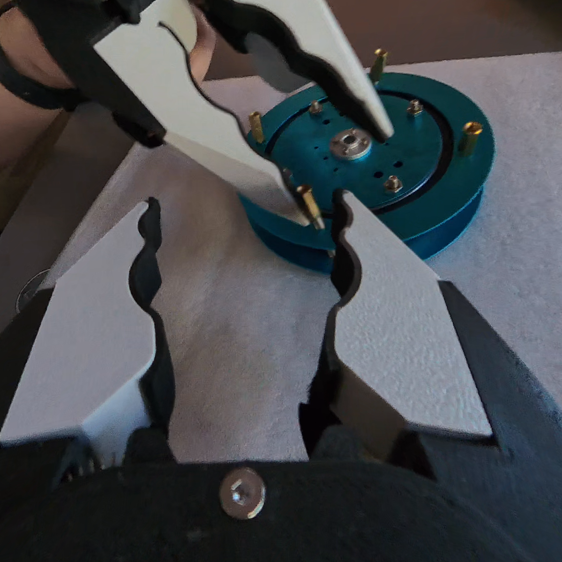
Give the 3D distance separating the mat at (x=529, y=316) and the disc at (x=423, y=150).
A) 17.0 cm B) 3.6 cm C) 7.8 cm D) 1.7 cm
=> C
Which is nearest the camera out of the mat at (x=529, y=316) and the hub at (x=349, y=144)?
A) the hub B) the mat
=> B
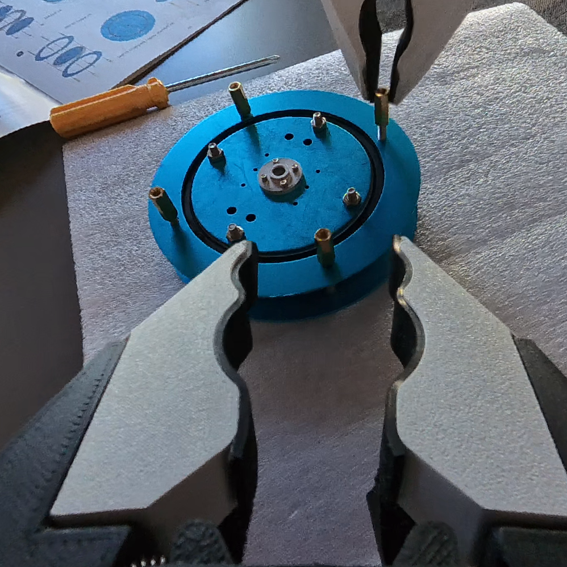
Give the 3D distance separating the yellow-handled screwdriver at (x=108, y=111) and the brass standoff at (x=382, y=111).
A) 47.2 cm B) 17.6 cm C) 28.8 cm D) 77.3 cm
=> B
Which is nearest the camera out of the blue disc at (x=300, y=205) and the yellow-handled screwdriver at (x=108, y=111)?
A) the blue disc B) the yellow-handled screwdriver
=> A
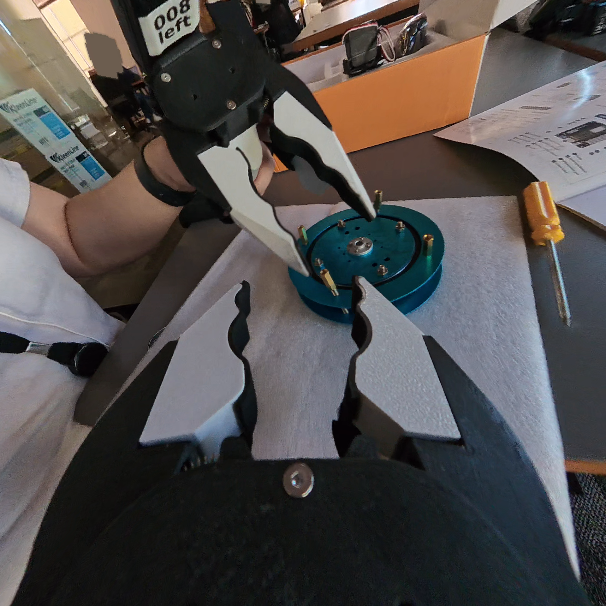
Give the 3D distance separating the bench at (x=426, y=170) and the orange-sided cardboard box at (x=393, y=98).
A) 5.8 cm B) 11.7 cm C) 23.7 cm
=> B
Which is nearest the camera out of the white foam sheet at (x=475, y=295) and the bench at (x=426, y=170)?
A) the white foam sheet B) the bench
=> A
